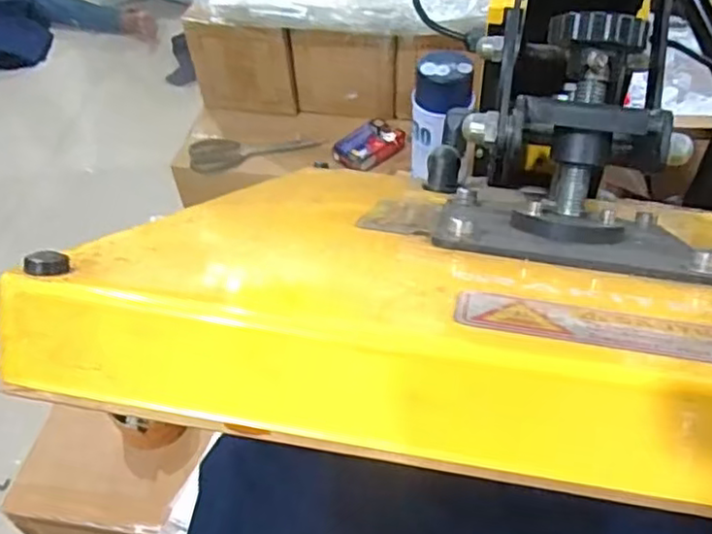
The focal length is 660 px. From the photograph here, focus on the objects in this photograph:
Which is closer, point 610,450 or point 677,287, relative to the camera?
point 610,450

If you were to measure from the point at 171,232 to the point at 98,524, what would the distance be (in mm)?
548

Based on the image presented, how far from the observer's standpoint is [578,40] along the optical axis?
31.5 centimetres

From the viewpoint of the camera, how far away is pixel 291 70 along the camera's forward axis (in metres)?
0.964

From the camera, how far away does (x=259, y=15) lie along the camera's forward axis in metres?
0.863

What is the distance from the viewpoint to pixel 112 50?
6.929 ft

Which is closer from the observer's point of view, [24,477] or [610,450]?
[610,450]

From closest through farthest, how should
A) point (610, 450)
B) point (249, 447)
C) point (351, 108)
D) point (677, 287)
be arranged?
point (610, 450) < point (677, 287) < point (249, 447) < point (351, 108)

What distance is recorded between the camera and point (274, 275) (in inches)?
9.10

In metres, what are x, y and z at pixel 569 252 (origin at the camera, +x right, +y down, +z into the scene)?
(0.102, -0.007, 0.309)

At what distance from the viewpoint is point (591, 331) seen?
0.202 m

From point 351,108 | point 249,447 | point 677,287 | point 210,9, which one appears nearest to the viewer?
point 677,287

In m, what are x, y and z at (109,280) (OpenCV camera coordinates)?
(-0.079, 0.004, 0.215)

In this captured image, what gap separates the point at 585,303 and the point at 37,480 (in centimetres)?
67.0

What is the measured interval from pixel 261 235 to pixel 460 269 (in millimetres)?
85

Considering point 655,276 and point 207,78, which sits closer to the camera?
point 655,276

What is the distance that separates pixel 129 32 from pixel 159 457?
1802 millimetres

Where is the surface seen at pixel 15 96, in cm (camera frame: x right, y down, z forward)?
(-101.3, -50.7, 201.8)

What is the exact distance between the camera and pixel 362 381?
194mm

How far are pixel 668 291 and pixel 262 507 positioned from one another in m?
0.289

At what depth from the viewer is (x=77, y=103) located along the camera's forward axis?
203.1cm

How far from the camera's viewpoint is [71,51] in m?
2.126

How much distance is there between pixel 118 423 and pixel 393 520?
41.3cm
